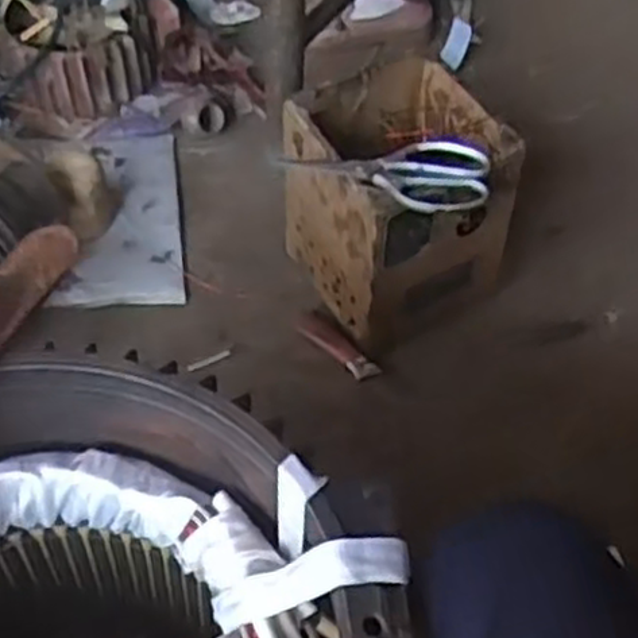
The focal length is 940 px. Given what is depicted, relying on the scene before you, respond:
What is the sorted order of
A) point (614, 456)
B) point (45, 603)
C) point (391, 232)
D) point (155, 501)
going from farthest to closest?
1. point (614, 456)
2. point (391, 232)
3. point (45, 603)
4. point (155, 501)

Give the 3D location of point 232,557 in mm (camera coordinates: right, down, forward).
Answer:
(-50, 138, 535)

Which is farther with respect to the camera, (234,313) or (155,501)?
(234,313)

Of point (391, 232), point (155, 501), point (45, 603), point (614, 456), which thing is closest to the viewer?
point (155, 501)

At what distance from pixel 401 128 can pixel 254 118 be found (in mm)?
323

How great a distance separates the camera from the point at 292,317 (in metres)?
1.13

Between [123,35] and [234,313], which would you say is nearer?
[234,313]

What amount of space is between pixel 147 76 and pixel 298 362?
0.48m

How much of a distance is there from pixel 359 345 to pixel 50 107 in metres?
0.55

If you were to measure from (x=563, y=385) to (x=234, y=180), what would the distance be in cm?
51.3

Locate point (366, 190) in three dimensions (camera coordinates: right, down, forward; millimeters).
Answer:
(46, -122, 914)

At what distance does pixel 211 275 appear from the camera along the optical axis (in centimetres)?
117.3

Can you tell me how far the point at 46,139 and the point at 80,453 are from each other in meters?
0.83

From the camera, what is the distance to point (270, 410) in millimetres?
1078

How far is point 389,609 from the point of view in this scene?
0.47m

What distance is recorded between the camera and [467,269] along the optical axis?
105.5cm

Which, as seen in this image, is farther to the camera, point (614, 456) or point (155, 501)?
point (614, 456)

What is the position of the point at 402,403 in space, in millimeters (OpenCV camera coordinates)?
(96, 98, 1072)

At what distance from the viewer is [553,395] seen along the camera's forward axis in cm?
106.5

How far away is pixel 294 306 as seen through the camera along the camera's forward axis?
113.3cm

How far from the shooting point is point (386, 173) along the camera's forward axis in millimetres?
914

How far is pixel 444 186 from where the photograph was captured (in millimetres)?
914

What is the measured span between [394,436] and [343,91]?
1.262ft
